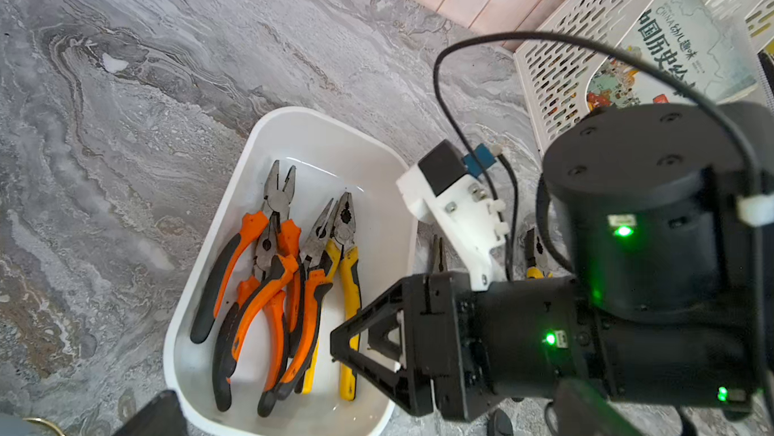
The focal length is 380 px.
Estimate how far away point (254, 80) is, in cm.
41.6
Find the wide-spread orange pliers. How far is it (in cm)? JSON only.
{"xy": [276, 197], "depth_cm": 35.0}
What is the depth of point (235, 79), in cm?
40.6
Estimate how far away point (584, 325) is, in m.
0.157
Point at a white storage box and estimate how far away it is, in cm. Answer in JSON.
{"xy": [314, 424], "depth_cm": 29.7}
